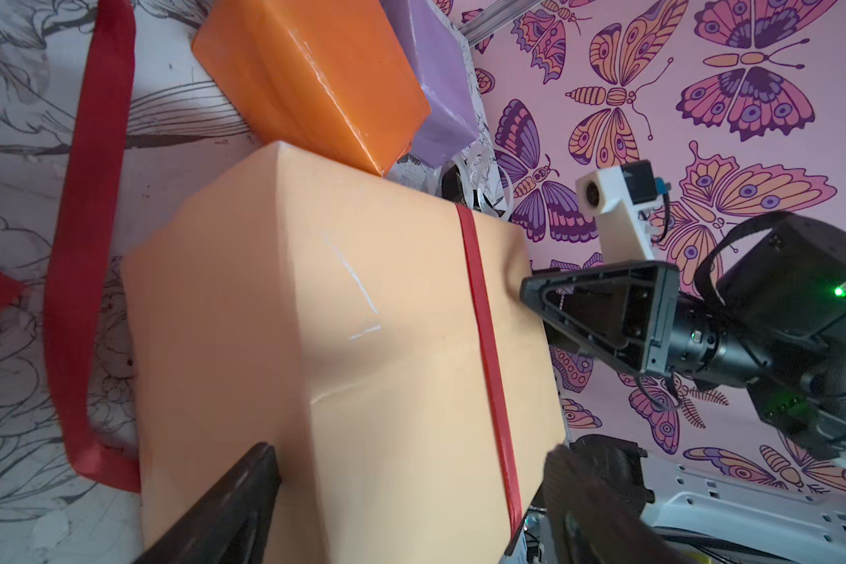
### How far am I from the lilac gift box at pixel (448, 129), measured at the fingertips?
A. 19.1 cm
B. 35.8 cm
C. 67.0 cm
B

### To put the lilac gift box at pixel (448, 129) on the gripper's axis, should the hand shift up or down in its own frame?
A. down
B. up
B

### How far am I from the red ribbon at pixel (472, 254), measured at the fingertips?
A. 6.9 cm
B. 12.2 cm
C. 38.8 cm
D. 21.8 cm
B

